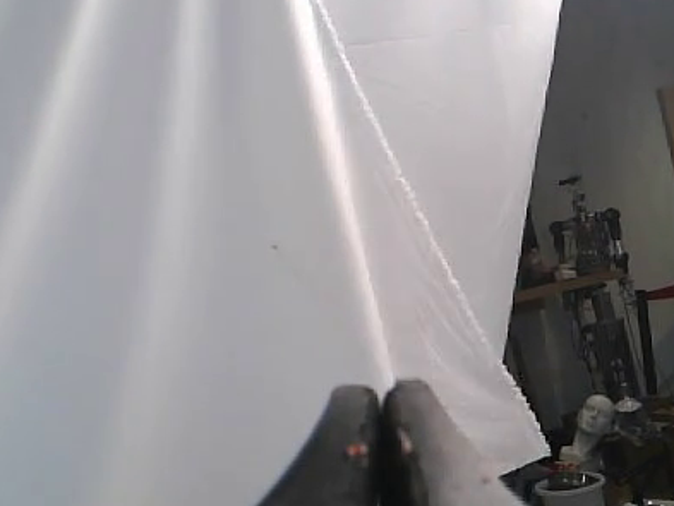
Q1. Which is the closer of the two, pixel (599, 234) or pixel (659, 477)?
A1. Pixel (659, 477).

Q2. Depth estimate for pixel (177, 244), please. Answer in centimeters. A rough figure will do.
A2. 57 cm.

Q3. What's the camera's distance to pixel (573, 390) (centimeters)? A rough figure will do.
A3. 505 cm.

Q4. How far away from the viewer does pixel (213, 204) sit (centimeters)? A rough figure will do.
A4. 58 cm.

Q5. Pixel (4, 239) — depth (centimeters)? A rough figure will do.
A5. 52 cm.

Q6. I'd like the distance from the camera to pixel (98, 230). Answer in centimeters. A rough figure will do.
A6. 55 cm.

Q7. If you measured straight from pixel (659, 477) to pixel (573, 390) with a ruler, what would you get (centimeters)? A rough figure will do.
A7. 99 cm.

